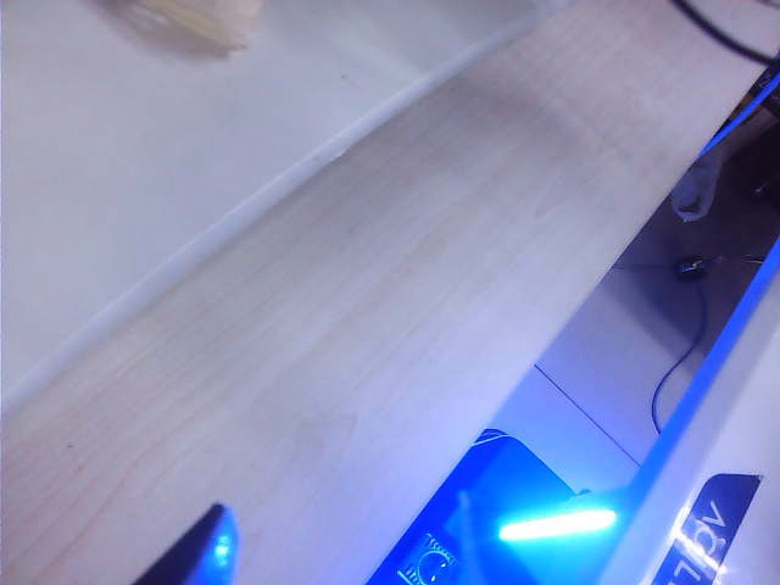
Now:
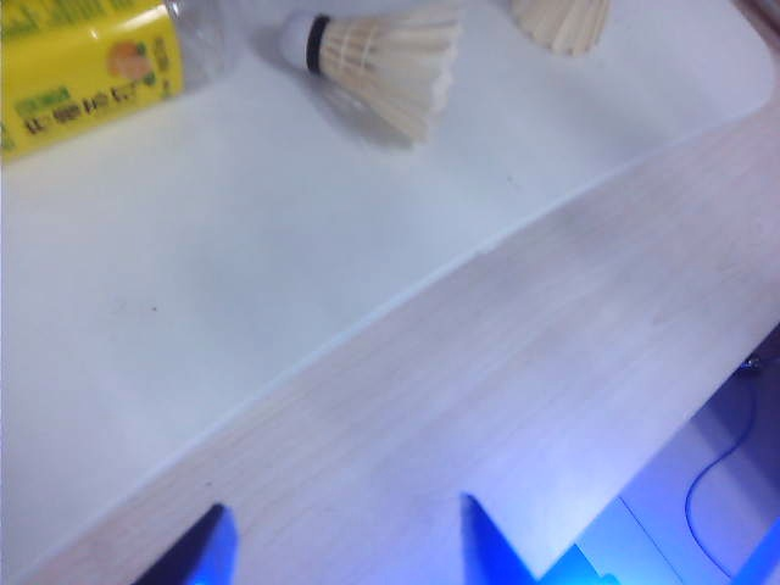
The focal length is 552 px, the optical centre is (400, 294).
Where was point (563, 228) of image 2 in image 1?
[432, 133]
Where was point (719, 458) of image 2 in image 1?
[679, 361]
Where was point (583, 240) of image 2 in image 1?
[454, 142]
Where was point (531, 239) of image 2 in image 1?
[399, 148]
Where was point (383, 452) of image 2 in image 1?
[262, 384]
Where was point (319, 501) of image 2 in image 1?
[197, 443]
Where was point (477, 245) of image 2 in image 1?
[315, 150]
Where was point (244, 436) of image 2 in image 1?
[103, 392]
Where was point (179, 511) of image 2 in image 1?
[41, 477]
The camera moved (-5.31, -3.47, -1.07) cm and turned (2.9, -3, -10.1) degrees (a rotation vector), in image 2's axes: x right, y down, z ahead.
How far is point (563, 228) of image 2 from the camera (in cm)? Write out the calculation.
Same point in image 1: (432, 133)
Lens distortion: small
Corrected for the turn = (432, 133) rotated by (-2.9, 3, 10.1) degrees = (486, 172)
Parallax in x = 486 - 563 = -77 px
Pixels from centre = 486 - 400 = 86 px
Depth = (focal length * move right - pixels from centre * move ahead) / parallax = (552 * (-5.31) - 86 * (-1.07)) / (-77) = (-2931.12 - (-92.02)) / (-77) = -2839.1 / (-77) = 36.9 cm
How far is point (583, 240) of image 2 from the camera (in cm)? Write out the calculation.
Same point in image 1: (454, 142)
Lens distortion: small
Corrected for the turn = (454, 142) rotated by (-2.9, 3, 10.1) degrees = (506, 185)
Parallax in x = 506 - 583 = -77 px
Pixels from centre = 506 - 400 = 106 px
Depth = (focal length * move right - pixels from centre * move ahead) / parallax = (552 * (-5.31) - 106 * (-1.07)) / (-77) = (-2931.12 - (-113.42)) / (-77) = -2817.7 / (-77) = 36.6 cm
